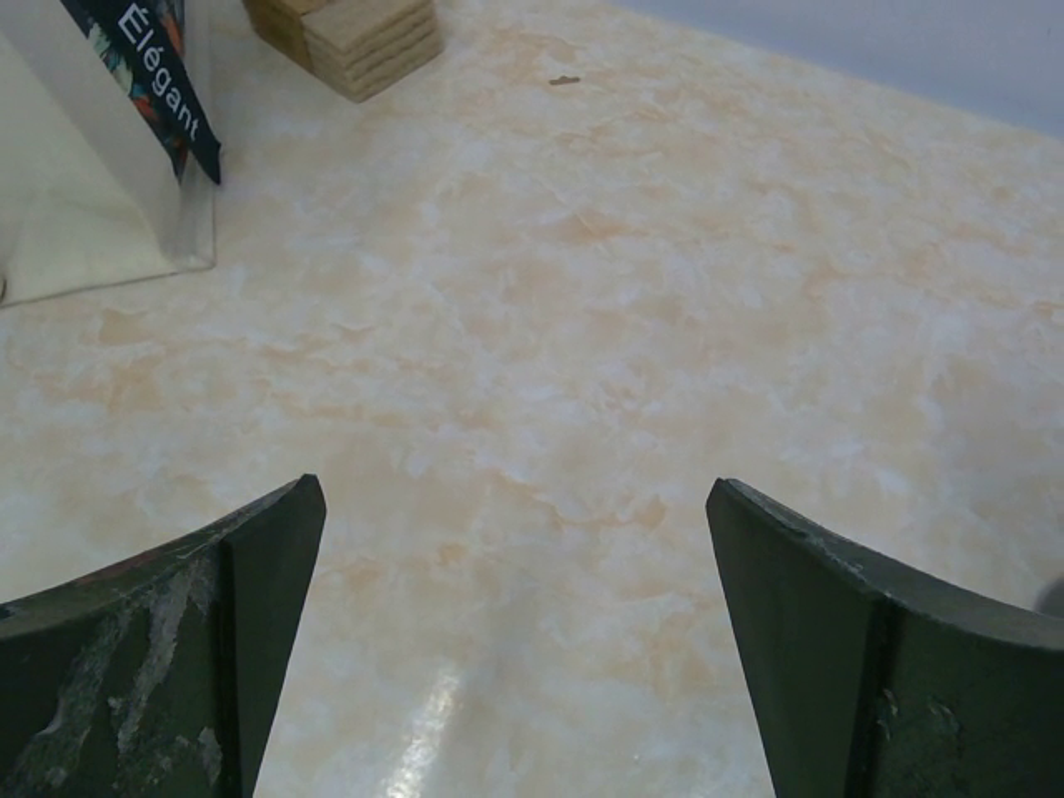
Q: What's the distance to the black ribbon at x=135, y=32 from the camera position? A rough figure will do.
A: 366 millimeters
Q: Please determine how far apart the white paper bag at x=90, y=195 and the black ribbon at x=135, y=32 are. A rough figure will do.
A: 96 millimeters
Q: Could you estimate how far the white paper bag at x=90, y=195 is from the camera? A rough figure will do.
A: 382 millimeters
